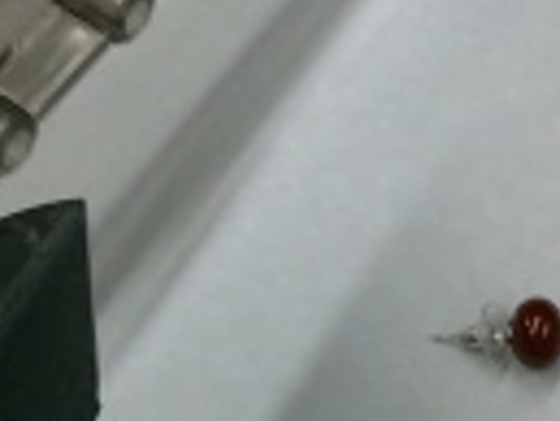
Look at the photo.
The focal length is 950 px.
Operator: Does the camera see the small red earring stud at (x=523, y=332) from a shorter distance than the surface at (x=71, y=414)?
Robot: No.
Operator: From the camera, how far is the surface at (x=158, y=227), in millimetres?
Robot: Depth: 167 millimetres.
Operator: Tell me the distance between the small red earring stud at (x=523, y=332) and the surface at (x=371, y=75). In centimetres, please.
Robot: 5.8 centimetres
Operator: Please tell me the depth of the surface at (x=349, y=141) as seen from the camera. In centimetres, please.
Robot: 17.1 centimetres from the camera.
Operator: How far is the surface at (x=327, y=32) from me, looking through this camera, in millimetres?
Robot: That's 182 millimetres.
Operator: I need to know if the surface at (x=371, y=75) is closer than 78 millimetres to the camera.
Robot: No.
